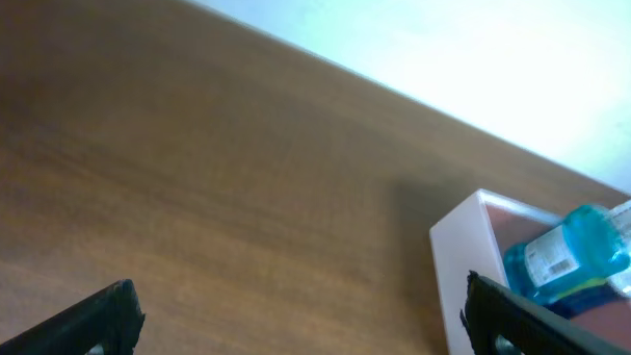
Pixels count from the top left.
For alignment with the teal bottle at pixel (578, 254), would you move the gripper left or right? right
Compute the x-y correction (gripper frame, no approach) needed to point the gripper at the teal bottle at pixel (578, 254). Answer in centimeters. right 29.2 centimetres, down 15.9 centimetres
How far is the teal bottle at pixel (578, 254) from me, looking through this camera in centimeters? 35.7 centimetres
